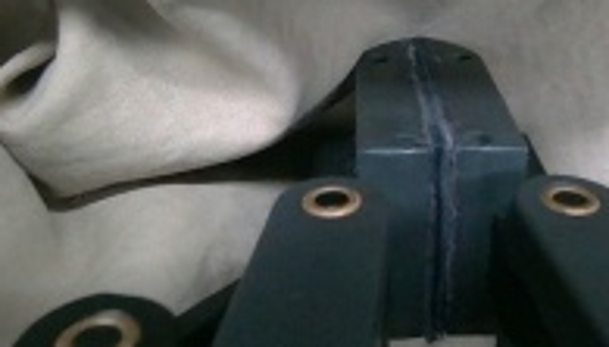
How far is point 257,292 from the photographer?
0.220 ft

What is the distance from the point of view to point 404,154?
0.09m

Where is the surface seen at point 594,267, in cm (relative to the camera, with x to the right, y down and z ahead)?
(3.0, 1.0, 6.7)

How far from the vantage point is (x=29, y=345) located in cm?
6.5

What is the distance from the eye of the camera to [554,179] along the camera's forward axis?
0.08 metres

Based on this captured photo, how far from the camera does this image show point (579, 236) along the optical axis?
0.238ft

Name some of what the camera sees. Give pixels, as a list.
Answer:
- cloth (185, 4)

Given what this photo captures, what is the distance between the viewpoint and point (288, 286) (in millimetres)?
68

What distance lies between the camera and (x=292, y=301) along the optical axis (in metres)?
0.07

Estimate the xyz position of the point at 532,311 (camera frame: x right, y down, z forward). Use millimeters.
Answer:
(27, 16, 78)

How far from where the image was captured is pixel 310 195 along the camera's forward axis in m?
0.08

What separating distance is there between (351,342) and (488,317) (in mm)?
41

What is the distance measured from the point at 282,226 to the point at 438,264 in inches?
1.06

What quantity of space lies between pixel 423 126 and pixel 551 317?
0.109 ft
